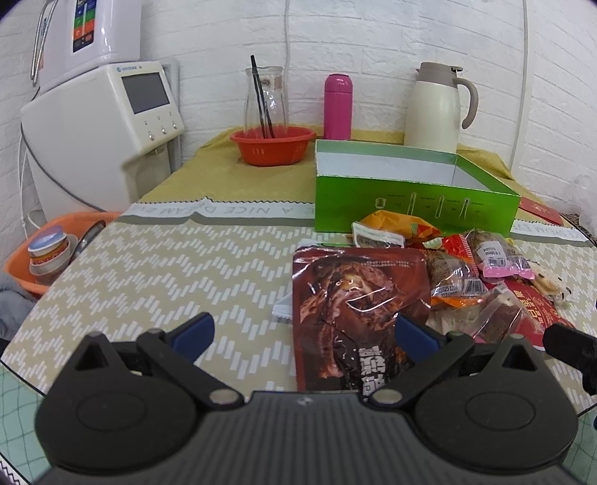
(1) How far back from the lens is the point at (229, 314)? Use m. Number only.
Solution: 0.218
(2) Taking the point at (460, 309) as the reference, how far behind it is the point at (289, 138) in depth? Use m. Number only.
Solution: 0.322
(3) What's the depth to the point at (207, 22)? Use m. Number only.
Solution: 0.502
(4) Taking the point at (262, 385) as the closer one, how much farther is the point at (496, 241)? Use m. Number only.
Solution: 0.089
(5) Quick one: depth of the point at (302, 27)? Use m. Number only.
Solution: 0.518
